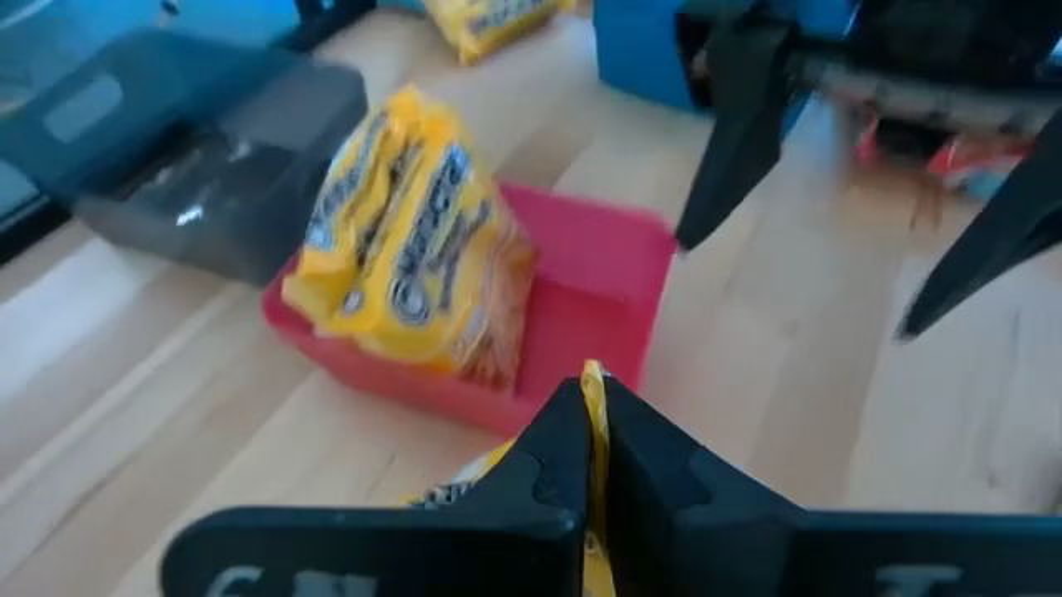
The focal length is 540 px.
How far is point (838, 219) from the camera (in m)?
0.376
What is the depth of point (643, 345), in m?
0.314
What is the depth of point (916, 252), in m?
0.357
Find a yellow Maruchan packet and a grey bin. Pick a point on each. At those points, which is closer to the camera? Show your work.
Yellow Maruchan packet: pixel (407, 282), depth ~ 23.3 cm
Grey bin: pixel (178, 140), depth ~ 42.9 cm
Compare the depths: 23.3 < 42.9
Closer: yellow Maruchan packet
